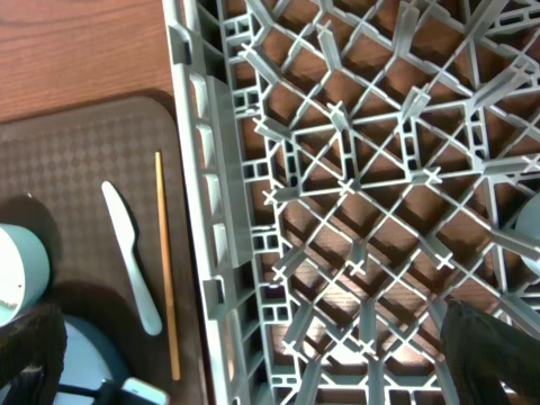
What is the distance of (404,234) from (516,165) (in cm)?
9.6

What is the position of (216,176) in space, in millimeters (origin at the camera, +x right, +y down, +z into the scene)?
(-43, -21, 292)

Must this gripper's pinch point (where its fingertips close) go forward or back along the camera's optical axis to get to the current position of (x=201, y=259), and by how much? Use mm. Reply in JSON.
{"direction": "forward", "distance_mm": 168}

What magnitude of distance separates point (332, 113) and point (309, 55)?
7.0 cm

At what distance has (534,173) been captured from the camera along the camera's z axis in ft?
0.921

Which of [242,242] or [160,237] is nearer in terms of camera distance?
[242,242]

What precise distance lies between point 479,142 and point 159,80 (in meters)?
0.303

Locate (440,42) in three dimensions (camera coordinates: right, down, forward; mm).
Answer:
(138, -130, 299)

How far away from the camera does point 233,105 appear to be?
1.111 feet

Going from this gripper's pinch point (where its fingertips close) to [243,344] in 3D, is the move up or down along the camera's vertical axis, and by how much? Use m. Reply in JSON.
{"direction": "down", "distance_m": 0.086}

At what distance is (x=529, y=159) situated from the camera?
0.244m

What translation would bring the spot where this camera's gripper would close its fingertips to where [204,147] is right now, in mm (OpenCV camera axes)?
(-49, -78, 197)

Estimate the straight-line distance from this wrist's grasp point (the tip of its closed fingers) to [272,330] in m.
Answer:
0.270

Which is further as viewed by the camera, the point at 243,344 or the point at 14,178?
the point at 14,178

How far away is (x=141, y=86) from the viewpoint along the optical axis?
0.381 m

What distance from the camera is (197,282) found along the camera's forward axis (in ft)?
1.223

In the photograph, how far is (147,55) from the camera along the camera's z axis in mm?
378

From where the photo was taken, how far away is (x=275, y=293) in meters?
0.346

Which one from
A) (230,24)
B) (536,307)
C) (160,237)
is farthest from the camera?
(160,237)

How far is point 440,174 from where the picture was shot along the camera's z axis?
0.298 metres

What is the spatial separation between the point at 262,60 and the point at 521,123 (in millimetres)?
199

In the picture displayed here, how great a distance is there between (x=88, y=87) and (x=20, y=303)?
0.245 meters

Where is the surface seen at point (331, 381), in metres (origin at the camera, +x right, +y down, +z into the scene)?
(0.055, 0.161, 0.330)

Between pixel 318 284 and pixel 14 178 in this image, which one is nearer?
pixel 318 284

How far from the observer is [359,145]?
0.315 meters

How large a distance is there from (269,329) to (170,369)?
0.412ft

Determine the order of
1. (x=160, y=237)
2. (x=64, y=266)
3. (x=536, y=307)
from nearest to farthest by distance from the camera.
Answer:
(x=536, y=307), (x=160, y=237), (x=64, y=266)
